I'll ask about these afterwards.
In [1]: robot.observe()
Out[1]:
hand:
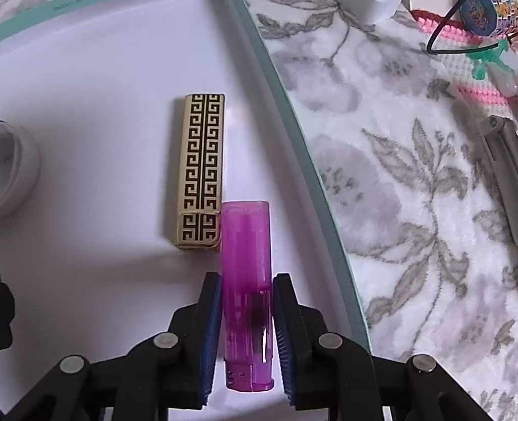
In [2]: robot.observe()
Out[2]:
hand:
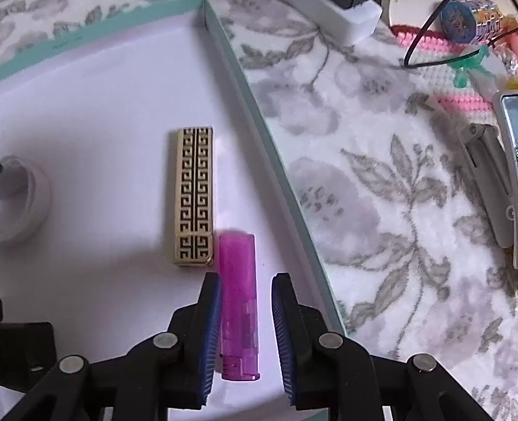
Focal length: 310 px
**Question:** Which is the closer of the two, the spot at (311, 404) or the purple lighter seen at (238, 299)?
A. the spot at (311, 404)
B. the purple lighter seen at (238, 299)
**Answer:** A.

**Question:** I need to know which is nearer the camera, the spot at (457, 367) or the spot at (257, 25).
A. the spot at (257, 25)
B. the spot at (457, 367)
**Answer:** B.

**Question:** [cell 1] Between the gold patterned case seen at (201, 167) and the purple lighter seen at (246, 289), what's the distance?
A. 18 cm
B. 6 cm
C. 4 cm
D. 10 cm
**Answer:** B.

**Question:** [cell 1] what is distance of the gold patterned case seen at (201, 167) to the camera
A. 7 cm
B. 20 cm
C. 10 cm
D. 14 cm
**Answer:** D.

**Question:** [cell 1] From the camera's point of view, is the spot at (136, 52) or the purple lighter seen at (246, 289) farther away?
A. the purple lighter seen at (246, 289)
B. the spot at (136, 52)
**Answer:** B.

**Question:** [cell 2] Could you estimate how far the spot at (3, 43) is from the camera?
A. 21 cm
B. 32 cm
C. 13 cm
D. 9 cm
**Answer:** A.

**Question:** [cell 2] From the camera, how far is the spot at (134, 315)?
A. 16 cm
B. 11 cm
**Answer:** A.

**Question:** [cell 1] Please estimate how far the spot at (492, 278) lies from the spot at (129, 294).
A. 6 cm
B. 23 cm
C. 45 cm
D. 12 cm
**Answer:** B.

